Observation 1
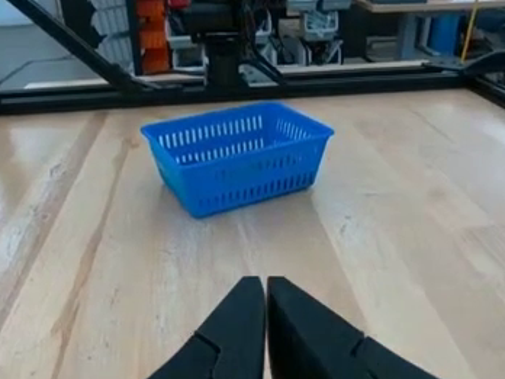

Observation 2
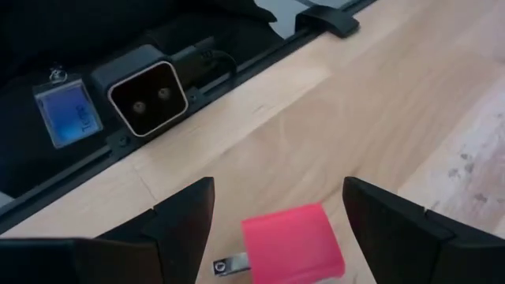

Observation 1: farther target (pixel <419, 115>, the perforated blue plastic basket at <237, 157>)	Pixel <419, 115>
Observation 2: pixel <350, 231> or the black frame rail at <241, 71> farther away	The black frame rail at <241, 71>
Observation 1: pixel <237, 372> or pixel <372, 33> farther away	Pixel <372, 33>
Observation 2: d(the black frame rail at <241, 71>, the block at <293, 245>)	16.2 centimetres
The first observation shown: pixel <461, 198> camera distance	43.7 centimetres
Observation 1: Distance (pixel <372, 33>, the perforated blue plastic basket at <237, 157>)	330.6 centimetres
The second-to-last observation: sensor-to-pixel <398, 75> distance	74.9 centimetres
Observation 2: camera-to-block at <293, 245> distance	10.7 centimetres
